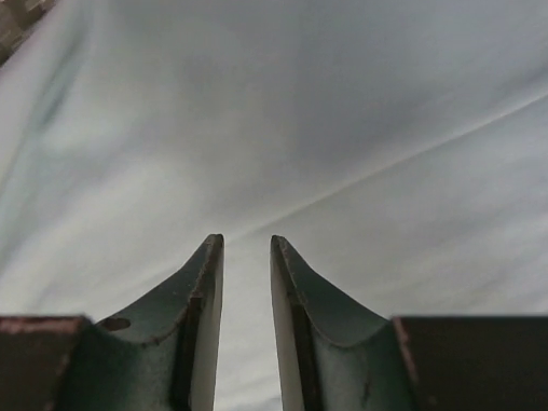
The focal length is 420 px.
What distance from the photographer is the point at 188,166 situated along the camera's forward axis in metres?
0.180

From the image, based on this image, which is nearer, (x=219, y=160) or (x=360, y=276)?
(x=219, y=160)

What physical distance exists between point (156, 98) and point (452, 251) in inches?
5.53

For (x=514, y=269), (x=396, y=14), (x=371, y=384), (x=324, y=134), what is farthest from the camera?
(x=514, y=269)

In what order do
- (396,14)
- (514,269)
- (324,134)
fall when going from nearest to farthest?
(396,14)
(324,134)
(514,269)

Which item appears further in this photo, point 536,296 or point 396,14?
point 536,296

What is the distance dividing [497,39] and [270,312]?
15.6 cm

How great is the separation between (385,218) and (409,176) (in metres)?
0.022

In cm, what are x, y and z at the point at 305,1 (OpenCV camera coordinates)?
(1.1, -6.9, 14.0)

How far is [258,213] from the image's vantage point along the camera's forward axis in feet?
0.620

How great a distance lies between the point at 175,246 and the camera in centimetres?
20.5

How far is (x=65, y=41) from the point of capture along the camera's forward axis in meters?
0.156

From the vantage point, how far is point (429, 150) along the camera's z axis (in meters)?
0.164

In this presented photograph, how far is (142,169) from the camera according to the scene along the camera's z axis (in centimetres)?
18.4

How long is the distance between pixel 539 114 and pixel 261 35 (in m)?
0.102

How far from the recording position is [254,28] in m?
0.147

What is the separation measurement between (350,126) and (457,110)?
38mm

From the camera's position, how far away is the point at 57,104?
0.171m

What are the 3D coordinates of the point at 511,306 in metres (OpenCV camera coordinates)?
(0.108, 0.046, 0.199)

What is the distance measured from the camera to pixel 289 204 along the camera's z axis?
0.185m

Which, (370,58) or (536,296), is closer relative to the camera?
(370,58)

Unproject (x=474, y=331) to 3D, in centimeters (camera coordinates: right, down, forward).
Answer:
(1.6, 1.0, 3.5)

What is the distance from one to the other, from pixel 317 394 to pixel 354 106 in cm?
11.5
